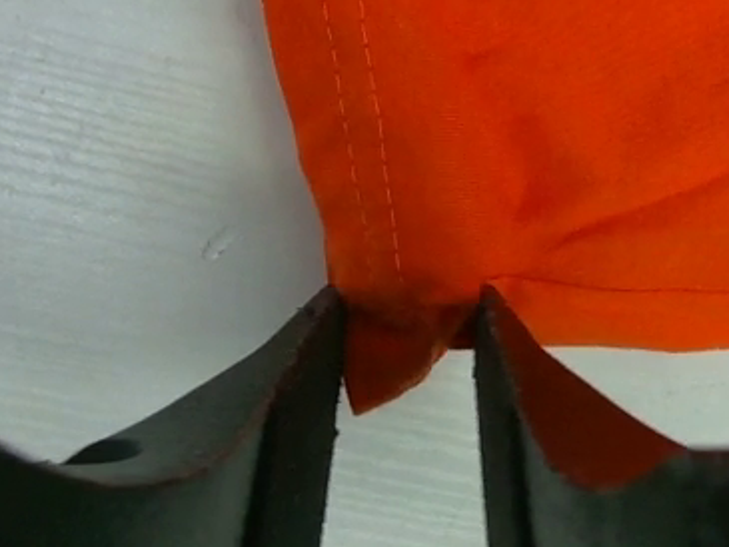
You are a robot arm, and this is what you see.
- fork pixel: fork not visible
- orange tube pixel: no orange tube in this image
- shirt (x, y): column 632, row 28
